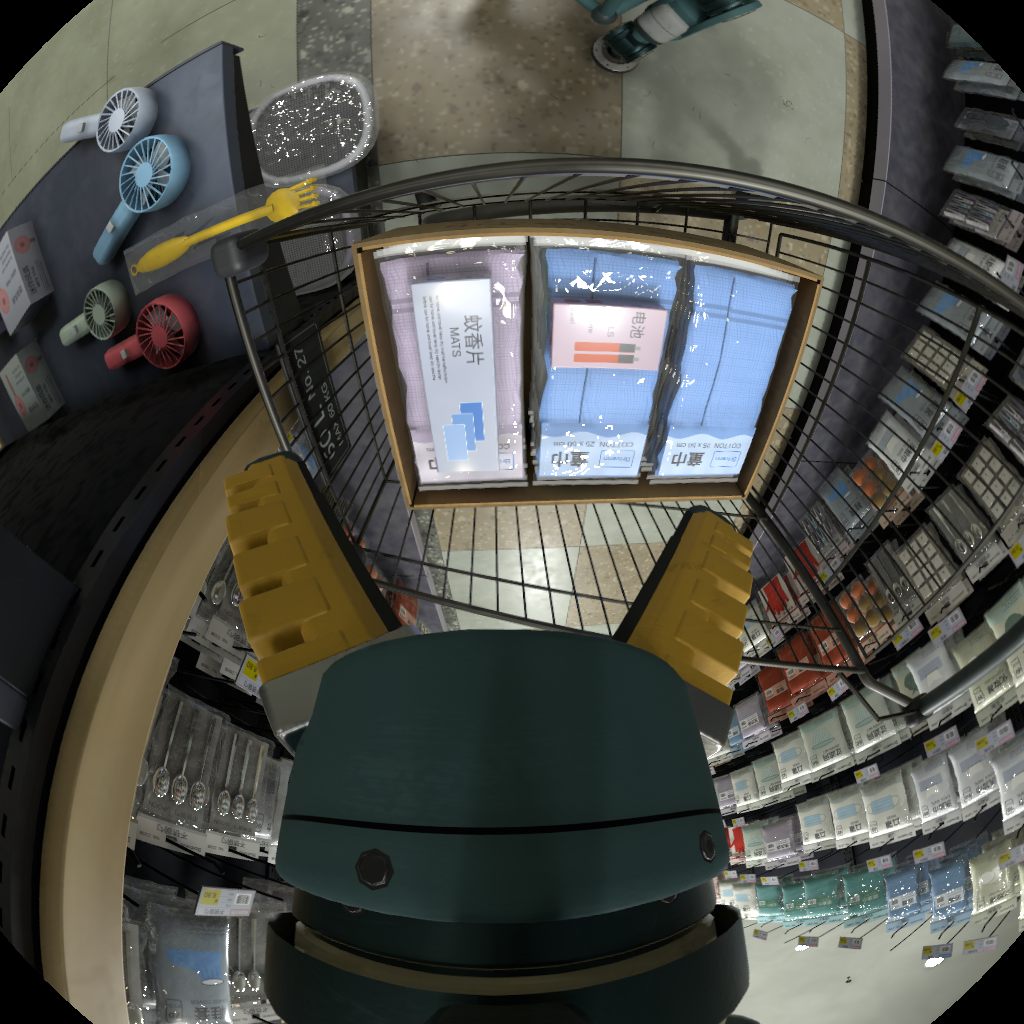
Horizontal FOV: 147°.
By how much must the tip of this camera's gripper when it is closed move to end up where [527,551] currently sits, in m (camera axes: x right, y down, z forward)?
(0.059, 0.138, 1.291)

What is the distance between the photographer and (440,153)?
556mm

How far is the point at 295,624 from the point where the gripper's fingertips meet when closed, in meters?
0.070

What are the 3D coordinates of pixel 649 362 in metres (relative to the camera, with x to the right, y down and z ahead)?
(0.124, -0.135, 0.328)

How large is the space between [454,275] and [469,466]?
0.602 feet

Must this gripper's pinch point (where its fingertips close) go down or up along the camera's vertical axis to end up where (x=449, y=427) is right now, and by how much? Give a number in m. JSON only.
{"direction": "up", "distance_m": 0.080}

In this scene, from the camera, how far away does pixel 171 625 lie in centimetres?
17.9

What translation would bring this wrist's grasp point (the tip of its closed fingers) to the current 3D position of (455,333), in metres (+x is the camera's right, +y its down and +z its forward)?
(-0.041, -0.145, 0.177)

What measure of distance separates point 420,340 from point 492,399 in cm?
8.2

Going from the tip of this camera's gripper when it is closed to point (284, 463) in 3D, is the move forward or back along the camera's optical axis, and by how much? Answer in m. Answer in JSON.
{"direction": "back", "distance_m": 0.025}

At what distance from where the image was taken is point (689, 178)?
0.117 m

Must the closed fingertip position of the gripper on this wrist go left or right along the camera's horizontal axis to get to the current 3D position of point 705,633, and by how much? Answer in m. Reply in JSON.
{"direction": "right", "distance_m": 0.044}

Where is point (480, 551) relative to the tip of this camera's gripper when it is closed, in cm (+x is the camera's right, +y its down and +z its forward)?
(-10.7, 13.8, 128.3)

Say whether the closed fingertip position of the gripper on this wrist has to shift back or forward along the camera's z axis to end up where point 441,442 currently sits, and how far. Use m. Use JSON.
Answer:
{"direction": "forward", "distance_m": 0.252}

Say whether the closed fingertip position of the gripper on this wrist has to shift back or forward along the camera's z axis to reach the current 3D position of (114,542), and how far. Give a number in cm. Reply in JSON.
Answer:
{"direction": "forward", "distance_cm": 4.1}

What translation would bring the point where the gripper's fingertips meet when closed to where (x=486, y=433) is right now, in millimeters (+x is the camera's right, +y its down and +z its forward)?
(-19, -75, 247)

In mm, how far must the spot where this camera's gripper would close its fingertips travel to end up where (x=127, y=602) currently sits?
227

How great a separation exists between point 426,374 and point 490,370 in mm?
55

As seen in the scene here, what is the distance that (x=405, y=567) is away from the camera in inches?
49.48

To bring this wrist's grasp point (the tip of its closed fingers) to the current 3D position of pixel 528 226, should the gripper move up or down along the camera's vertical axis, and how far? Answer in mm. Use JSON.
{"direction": "up", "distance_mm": 225}
